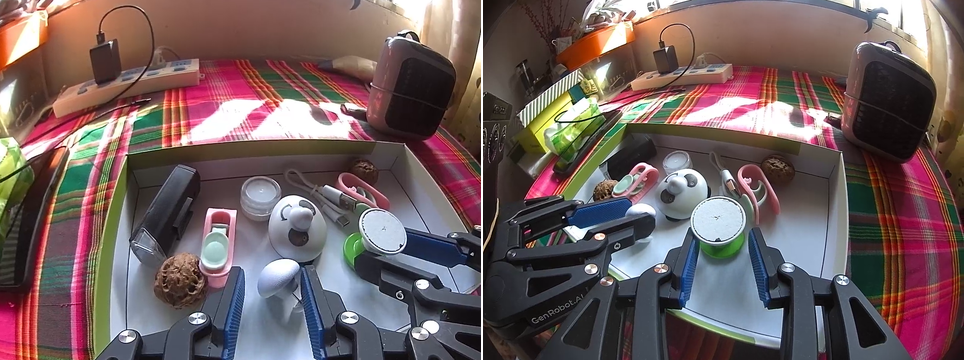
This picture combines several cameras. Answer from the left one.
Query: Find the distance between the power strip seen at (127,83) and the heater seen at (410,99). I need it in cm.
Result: Somewhere around 37.9 centimeters.
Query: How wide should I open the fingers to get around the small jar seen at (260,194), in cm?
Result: About 2.5 centimeters.
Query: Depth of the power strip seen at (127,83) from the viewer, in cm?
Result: The power strip seen at (127,83) sits about 25.5 centimeters away.
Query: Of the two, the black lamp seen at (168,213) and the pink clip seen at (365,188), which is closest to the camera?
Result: The nearer one is the black lamp.
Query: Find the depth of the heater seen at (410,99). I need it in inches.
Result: The heater seen at (410,99) sits about 8.8 inches away.
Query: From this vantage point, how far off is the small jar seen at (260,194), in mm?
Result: It's about 154 millimeters away.
